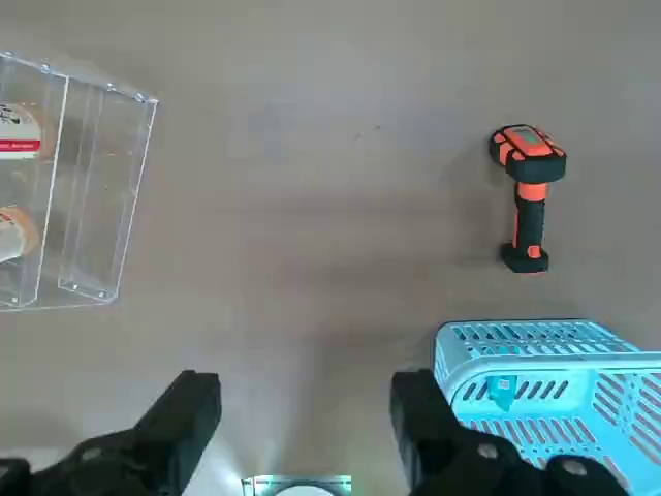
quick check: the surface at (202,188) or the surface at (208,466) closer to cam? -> surface at (202,188)
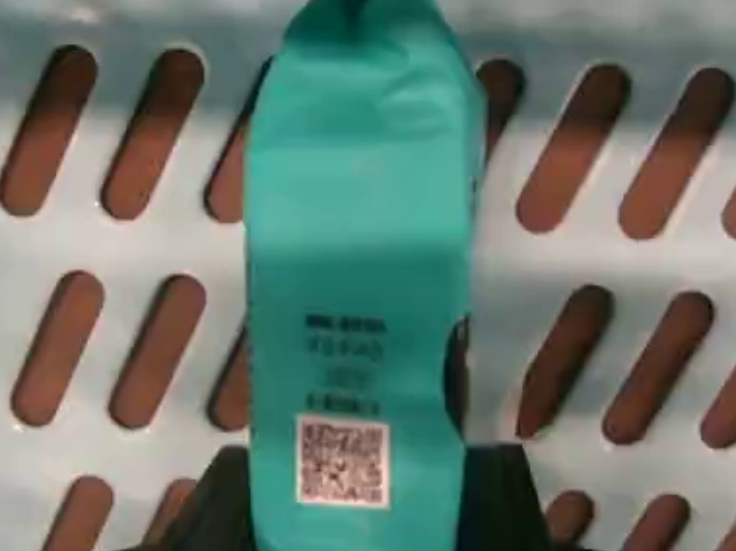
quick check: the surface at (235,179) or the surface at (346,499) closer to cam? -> surface at (346,499)
